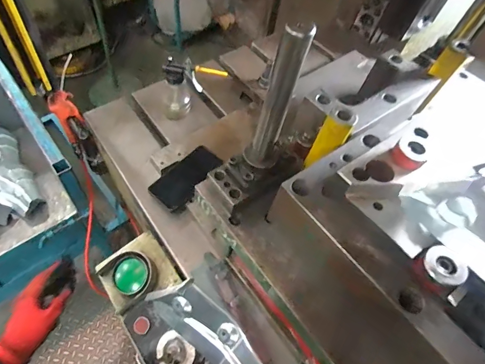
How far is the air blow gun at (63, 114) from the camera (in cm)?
88.1
